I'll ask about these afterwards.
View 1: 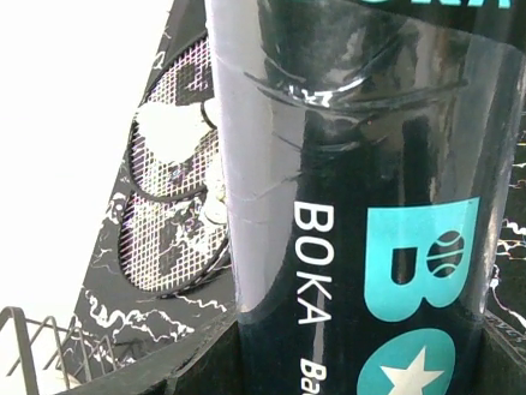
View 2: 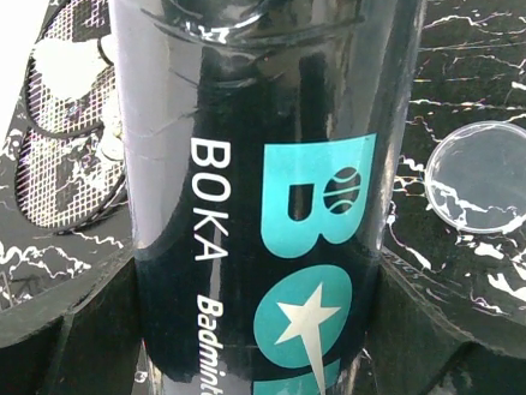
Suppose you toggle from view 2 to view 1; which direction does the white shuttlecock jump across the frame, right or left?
Right.
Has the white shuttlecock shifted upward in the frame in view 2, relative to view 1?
Yes.
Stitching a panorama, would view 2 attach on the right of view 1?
Yes.
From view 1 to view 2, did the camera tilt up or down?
Down.
